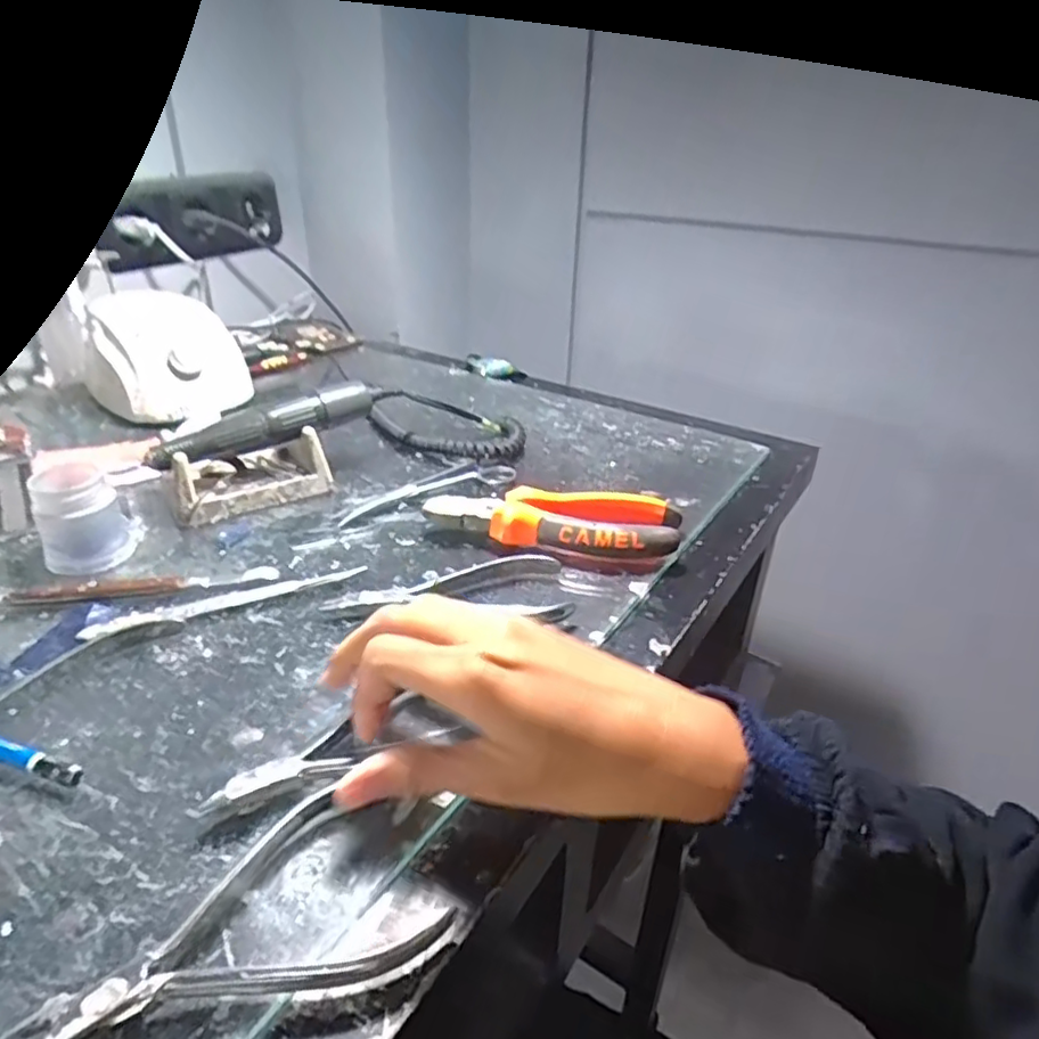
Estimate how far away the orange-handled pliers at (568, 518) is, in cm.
42.9
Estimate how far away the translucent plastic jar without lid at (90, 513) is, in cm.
39.0
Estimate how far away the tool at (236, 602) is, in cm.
36.6
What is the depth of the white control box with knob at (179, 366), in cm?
58.8
